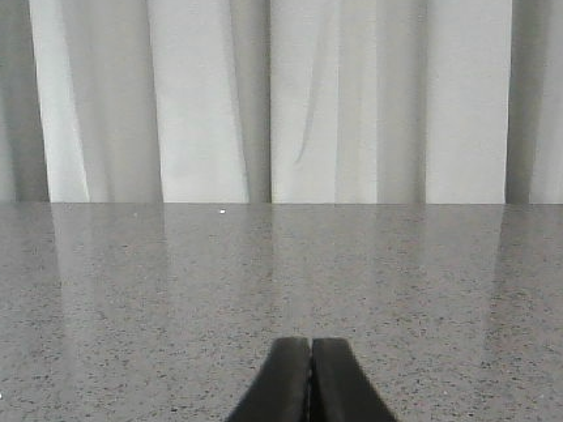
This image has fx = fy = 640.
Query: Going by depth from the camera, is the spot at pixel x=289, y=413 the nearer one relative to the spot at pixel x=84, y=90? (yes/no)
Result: yes
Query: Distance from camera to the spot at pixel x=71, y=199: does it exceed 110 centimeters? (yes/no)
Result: no
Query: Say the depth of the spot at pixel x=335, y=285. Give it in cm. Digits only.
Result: 52.4
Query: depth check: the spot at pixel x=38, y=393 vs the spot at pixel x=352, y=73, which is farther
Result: spot at pixel x=352, y=73
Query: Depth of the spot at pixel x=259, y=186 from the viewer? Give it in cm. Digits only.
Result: 78.5
